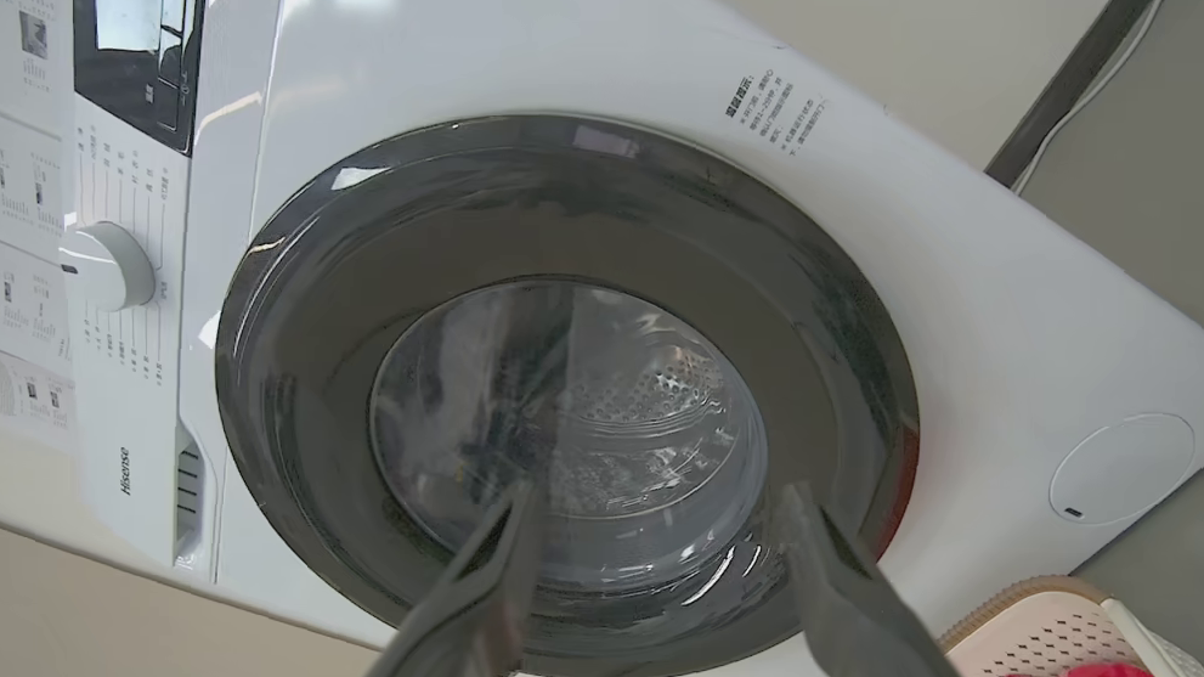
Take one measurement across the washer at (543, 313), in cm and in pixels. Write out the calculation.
Physical size ≈ 73.7 cm
Endpoints: (79, 178), (1165, 495)
Size in the image = sqrt((1165 - 79)^2 + (495 - 178)^2) = 1131 px
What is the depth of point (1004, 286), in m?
0.334
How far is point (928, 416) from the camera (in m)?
0.382
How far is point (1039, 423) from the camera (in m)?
0.383
